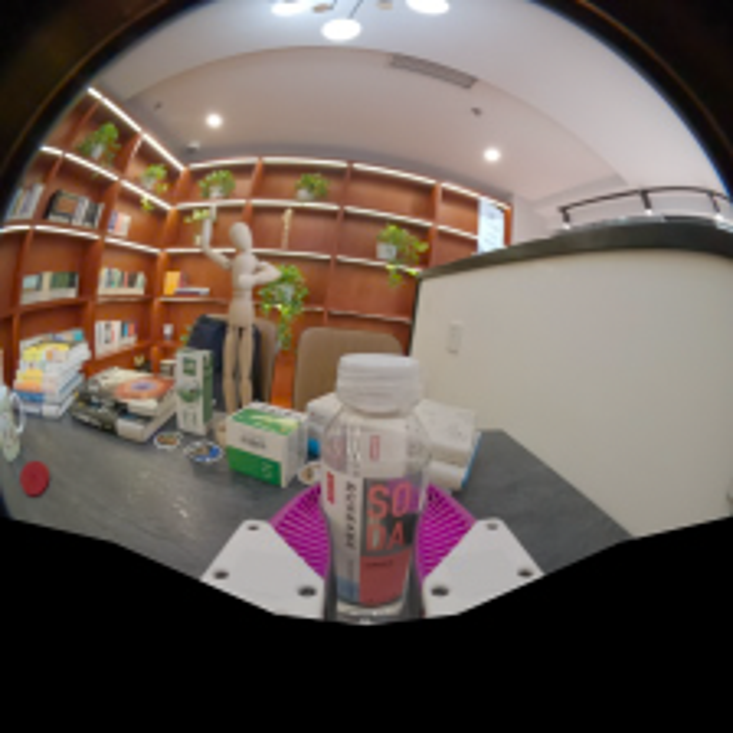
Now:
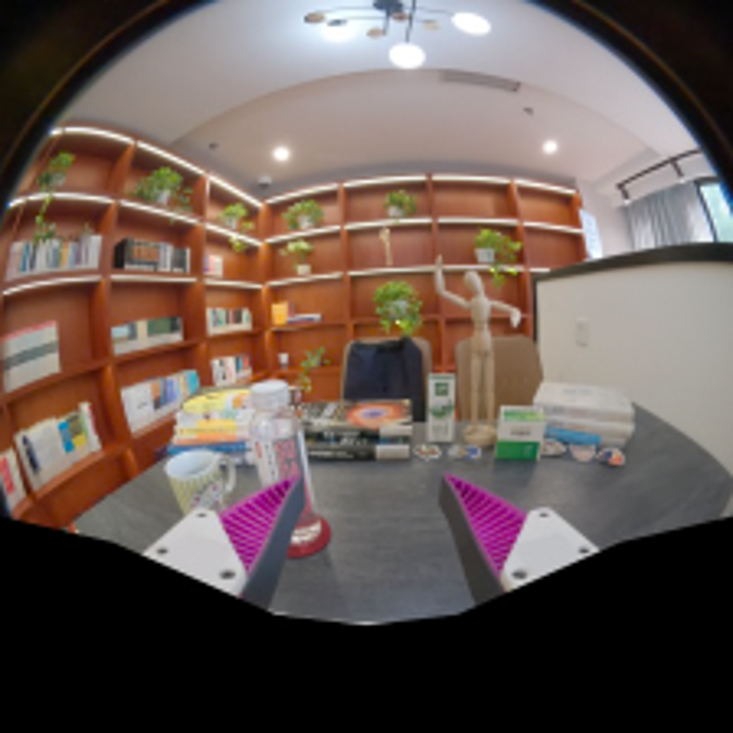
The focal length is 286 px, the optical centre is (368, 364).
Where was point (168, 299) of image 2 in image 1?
[74, 254]
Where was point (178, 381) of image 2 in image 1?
[66, 338]
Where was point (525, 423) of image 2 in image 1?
[257, 431]
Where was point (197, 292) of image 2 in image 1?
[98, 250]
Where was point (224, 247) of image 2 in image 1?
[135, 206]
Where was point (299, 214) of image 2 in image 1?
[213, 183]
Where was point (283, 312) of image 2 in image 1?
[174, 282]
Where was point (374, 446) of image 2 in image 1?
[117, 420]
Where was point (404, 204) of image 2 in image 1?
[314, 187]
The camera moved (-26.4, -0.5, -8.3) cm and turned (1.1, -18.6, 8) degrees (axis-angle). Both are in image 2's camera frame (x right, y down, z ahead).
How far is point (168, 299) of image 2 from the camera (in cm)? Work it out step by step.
In image 1: (74, 254)
Lens distortion: too large to triangulate
Estimated depth ≈ 156.7 cm
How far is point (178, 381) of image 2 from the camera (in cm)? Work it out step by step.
In image 1: (66, 338)
Lens distortion: too large to triangulate
Estimated depth ≈ 153.3 cm
